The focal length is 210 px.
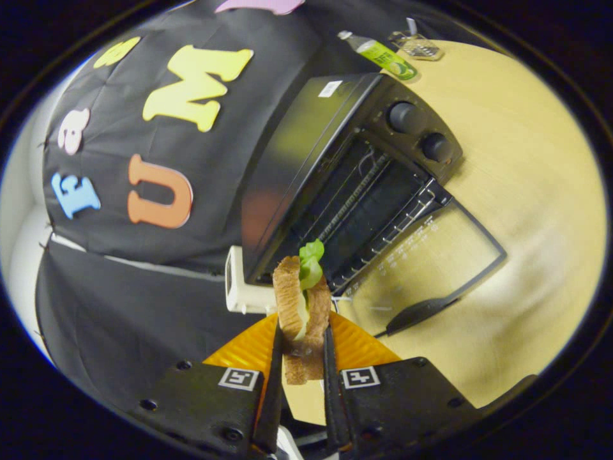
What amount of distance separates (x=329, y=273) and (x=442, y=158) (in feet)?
0.926

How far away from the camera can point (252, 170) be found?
0.642m

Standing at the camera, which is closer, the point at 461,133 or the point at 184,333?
the point at 461,133

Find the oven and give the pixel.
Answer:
[336,166]

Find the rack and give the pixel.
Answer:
(375,211)

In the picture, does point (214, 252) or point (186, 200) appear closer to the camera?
point (186, 200)

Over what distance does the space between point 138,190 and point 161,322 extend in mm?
699

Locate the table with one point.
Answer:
(528, 191)

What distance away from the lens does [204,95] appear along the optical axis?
43.9 centimetres

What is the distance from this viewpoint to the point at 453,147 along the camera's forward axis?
0.593ft

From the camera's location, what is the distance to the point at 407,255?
29.1cm

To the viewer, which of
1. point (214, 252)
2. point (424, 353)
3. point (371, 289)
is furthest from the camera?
point (214, 252)

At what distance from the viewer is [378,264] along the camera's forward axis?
337 millimetres

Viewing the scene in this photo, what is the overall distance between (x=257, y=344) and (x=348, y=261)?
0.884 ft

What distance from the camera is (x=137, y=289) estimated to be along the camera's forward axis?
0.723 meters

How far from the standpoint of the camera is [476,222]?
198mm

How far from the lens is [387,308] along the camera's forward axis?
0.288m

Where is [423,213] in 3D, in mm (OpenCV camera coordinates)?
(160, -26, 248)

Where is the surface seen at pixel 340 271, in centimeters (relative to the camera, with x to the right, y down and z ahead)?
(5.8, 8.2, 34.7)

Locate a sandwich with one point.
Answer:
(301,307)

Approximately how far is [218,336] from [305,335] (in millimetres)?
961
